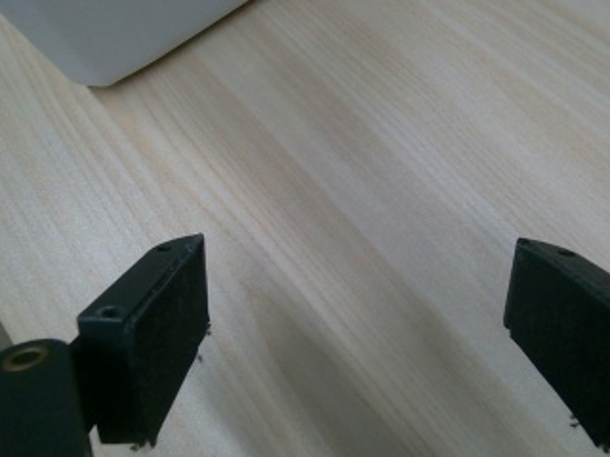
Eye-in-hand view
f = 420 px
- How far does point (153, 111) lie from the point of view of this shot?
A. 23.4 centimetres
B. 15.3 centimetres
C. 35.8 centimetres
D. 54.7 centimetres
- B. 15.3 centimetres
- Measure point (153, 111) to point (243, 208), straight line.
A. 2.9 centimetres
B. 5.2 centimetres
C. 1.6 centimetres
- B. 5.2 centimetres
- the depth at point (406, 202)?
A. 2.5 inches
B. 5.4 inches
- B. 5.4 inches
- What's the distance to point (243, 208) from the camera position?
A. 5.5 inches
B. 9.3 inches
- A. 5.5 inches
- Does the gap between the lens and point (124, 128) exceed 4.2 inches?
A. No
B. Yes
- B. Yes
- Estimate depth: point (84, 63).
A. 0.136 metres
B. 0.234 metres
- A. 0.136 metres
